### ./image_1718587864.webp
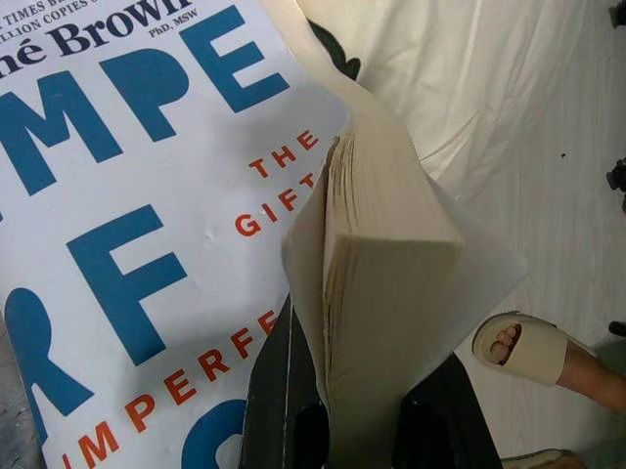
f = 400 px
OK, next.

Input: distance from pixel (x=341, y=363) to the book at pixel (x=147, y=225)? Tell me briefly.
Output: I get 7.8 centimeters.
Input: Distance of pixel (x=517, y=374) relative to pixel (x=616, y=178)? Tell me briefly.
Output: That's roughly 47.2 centimeters.
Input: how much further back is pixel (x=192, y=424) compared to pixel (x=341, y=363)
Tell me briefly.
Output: Something like 3.6 centimeters.
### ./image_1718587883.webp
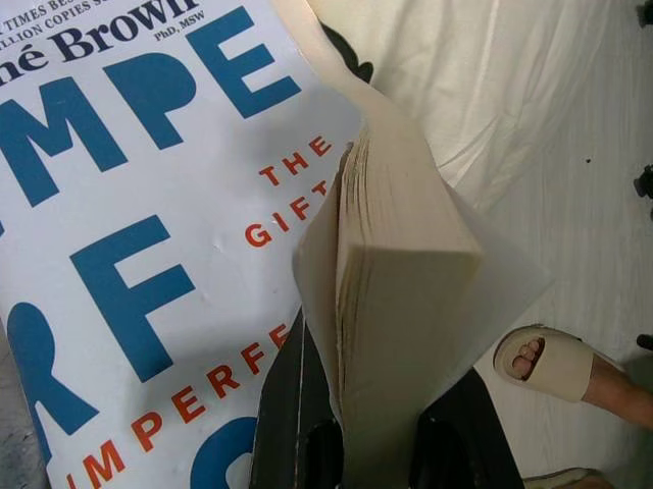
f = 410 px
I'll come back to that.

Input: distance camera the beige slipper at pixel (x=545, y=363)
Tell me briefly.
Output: That's 65.8 centimeters.
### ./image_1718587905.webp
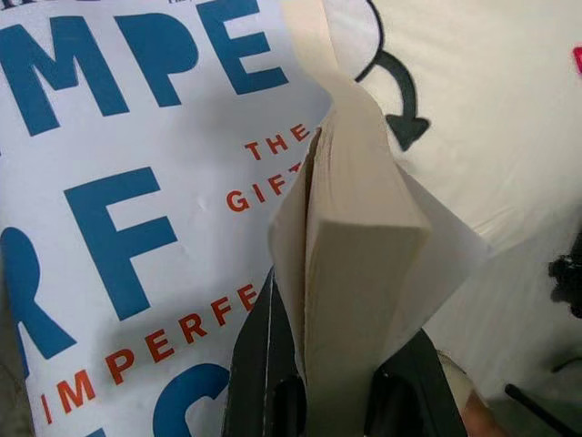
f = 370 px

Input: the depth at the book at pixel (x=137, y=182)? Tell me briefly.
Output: 11.7 centimeters from the camera.
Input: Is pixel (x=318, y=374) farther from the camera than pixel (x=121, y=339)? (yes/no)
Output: no
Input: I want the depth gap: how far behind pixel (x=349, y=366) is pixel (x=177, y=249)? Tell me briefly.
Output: by 4.8 centimeters
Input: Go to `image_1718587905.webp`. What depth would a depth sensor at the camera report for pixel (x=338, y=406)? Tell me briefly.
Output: Depth: 6.9 centimeters.
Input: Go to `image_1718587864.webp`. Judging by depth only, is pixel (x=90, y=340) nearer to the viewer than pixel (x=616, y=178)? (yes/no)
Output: yes
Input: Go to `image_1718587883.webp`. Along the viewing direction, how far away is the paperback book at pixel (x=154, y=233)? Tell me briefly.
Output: About 11.6 centimeters.
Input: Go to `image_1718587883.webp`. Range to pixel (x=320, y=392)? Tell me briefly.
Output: About 6.4 centimeters from the camera.
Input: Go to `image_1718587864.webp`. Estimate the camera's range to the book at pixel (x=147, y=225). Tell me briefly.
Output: 11.4 centimeters.
